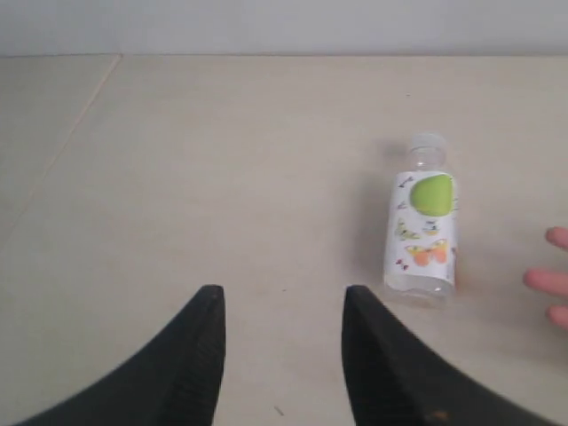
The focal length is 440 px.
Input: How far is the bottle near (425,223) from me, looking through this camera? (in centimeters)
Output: 41.2 centimetres
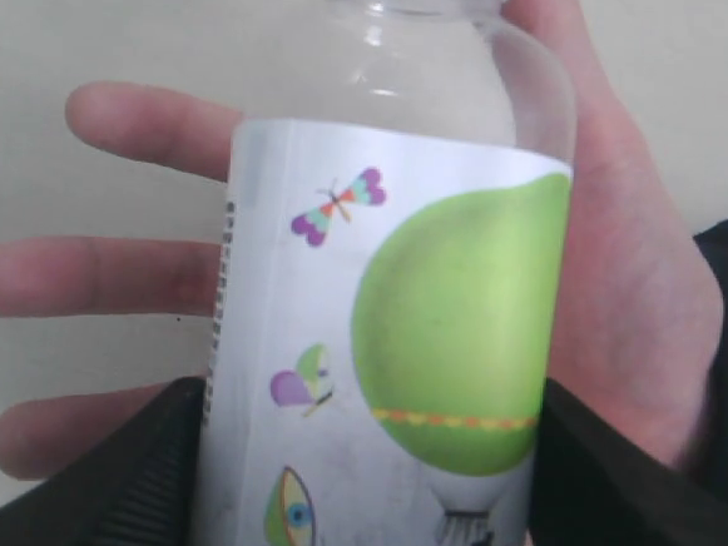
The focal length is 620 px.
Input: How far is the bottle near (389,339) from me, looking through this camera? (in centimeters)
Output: 8.5 centimetres
